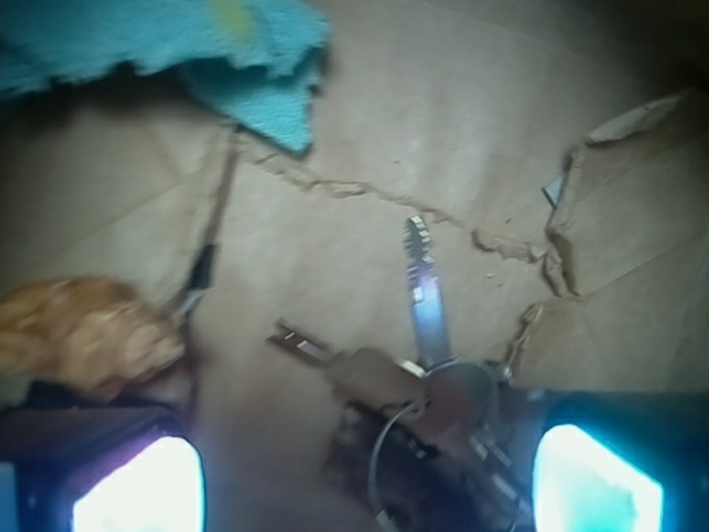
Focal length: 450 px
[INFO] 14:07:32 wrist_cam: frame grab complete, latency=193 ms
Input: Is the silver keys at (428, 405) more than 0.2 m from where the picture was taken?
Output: No.
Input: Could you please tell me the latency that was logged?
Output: 193 ms
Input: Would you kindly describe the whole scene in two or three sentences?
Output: Metal keys on a ring rest near the lower middle of a creased, torn brown surface that looks like paper or cardboard. A blue-green cloth-like piece with a ragged edge is at the upper left, and a lumpy orange-brown object sits at the left. Two dark shapes with brightly glowing faces, probably the gripper's fingers, show at the bottom left and bottom right.
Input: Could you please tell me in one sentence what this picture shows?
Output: It shows a bunch of keys on a metal ring lying on a torn brown paper or cardboard surface, with a blue-green cloth and a lumpy orange-brown object nearby.
